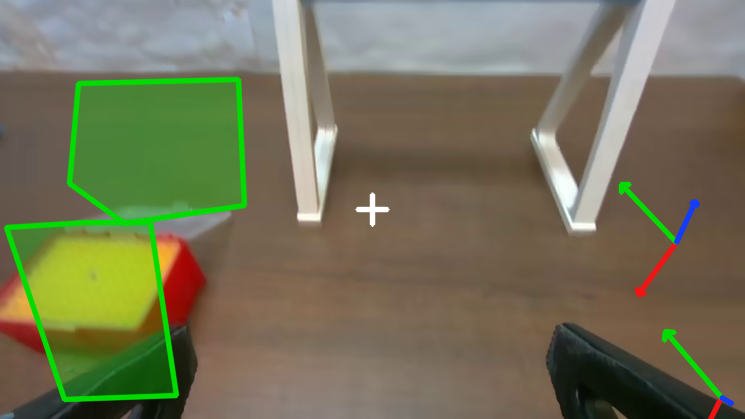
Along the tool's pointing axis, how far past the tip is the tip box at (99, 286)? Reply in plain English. The tip box at (99, 286): 15.6 centimetres.
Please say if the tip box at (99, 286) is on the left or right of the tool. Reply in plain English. Left.
